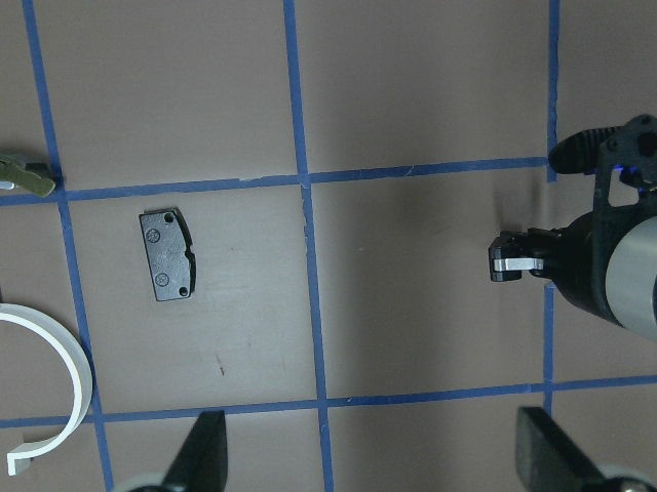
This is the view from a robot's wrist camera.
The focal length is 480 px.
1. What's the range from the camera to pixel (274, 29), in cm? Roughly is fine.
approx. 44 centimeters
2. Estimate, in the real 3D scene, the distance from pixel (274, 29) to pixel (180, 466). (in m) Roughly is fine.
approx. 0.41 meters
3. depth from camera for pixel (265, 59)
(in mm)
approx. 445 millimeters
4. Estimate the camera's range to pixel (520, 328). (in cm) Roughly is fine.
approx. 49 centimeters
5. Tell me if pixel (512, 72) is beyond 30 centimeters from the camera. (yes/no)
yes
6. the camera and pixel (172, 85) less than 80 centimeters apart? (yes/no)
yes
